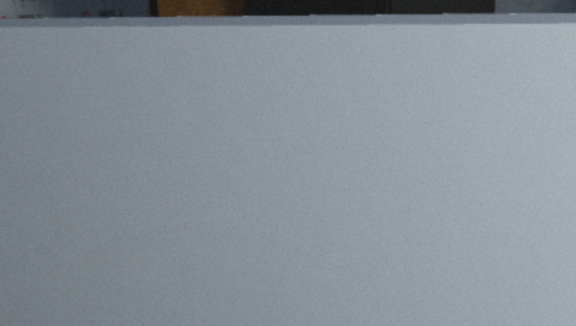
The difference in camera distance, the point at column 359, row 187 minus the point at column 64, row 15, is -84.3 cm.
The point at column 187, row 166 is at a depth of 43.2 cm.
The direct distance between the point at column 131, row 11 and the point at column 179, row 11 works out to 35.2 cm.
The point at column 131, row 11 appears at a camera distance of 125.5 cm.
